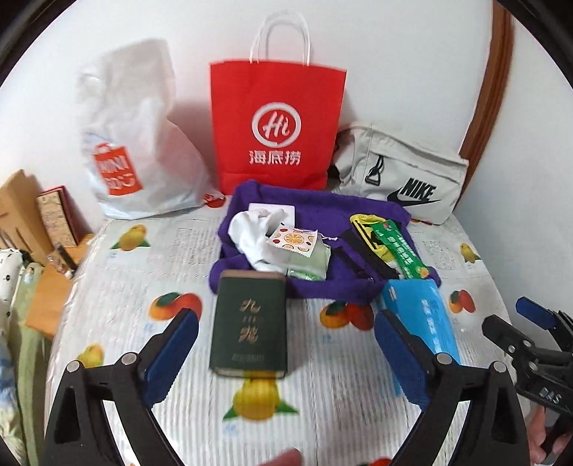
Quick check: how far is the white glove near (250, 231) from the fruit-print tablecloth near (117, 294) in centimetres? Number only. 24.1
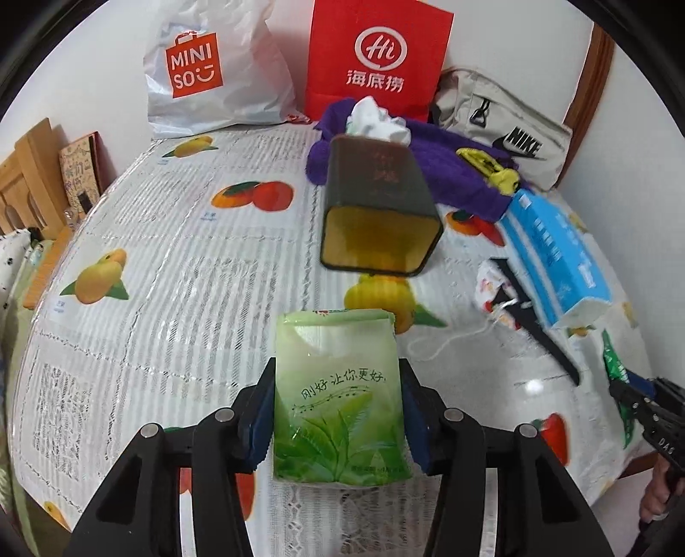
Quick check: how far is pixel (321, 107) from the light green tissue pack near (338, 393) in centimetres? Number only. 46.2
